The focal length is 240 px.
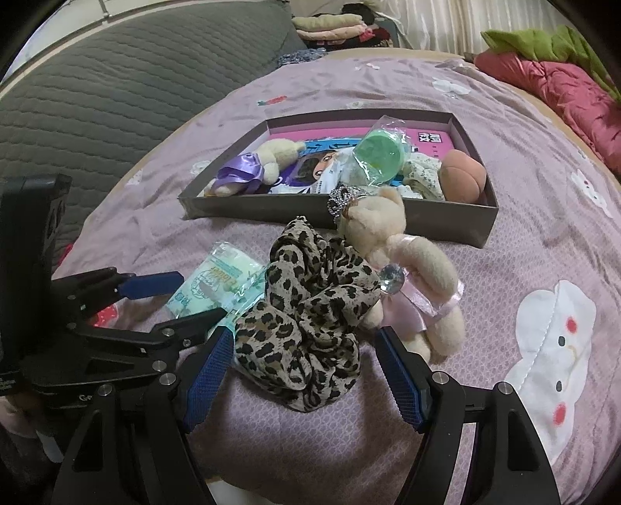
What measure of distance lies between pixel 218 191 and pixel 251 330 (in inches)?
5.42

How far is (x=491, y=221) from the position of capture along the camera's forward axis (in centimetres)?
12.8

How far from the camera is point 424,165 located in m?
0.17

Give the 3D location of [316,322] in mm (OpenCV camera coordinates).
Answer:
(5, 27, 110)

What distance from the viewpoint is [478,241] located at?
14.5 centimetres

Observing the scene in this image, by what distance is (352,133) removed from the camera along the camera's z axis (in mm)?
300

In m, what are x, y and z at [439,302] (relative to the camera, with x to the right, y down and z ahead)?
(0.067, 0.018, 0.108)

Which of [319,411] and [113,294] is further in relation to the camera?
[113,294]

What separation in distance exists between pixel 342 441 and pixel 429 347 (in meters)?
0.07

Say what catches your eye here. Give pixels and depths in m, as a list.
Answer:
- grey box [446,221]: 0.144 m
- leopard-print scrunchie [306,310]: 0.111 m
- tiara-wearing bear [403,268]: 0.122 m

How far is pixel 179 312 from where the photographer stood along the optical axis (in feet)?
0.53

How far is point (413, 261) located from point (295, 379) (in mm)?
83

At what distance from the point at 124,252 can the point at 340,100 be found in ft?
1.51

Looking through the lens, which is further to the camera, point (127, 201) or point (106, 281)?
point (127, 201)

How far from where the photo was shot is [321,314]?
0.11 meters

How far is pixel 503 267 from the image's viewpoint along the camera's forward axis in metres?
0.13

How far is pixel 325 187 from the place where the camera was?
183 mm

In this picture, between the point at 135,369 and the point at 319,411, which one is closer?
the point at 135,369
